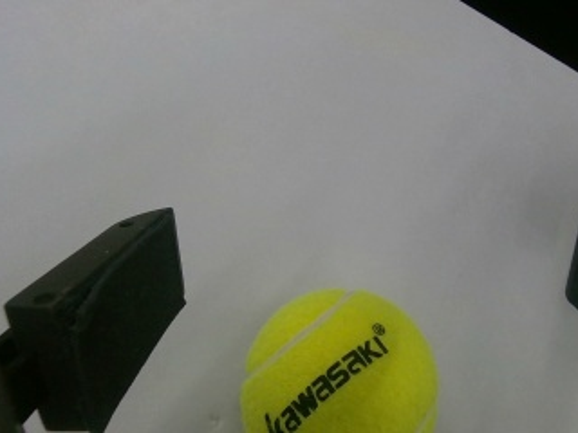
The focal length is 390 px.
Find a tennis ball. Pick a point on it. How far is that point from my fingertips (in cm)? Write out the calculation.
Where the fingertips would meet: at (367, 223), depth ≈ 11.2 cm
Tennis ball: at (342, 379), depth ≈ 10.7 cm
Forward = object depth - fingertip depth = 10.7 - 11.2 = -0.5 cm
Right of the fingertips ≈ -0.7 cm
Down from the fingertips ≈ 4.3 cm
Total distance = sqrt(forward^2 + right^2 + down^2) = sqrt((-0.5)^2 + (-0.7)^2 + 4.3^2) = 4.4 cm
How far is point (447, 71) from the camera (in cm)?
30.4
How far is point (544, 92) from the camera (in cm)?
32.4
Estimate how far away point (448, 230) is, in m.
0.23
